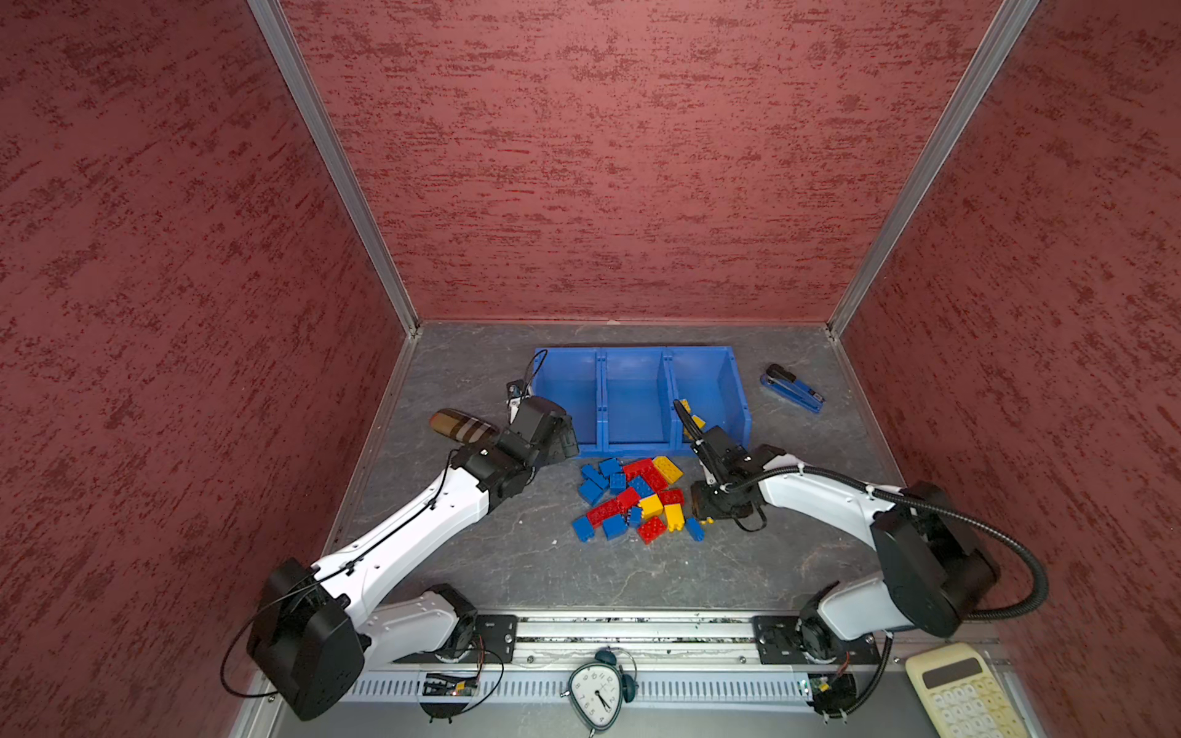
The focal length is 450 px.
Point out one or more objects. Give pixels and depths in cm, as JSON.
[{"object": "plaid glasses case", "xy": [456, 425], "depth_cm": 99.0}, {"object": "blue black stapler", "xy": [782, 382], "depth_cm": 107.6}, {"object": "red lego brick", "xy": [649, 531], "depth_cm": 86.2}, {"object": "long red lego", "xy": [647, 469], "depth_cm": 94.5}, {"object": "blue lego brick", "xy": [582, 527], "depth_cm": 88.2}, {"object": "heart-shaped white clock", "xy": [597, 690], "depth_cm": 68.1}]
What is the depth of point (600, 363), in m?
1.01
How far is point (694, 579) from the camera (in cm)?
82.4
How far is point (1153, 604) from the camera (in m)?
0.55
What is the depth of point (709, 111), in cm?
83.1
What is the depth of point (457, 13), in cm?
72.5
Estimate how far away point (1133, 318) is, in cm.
56.7
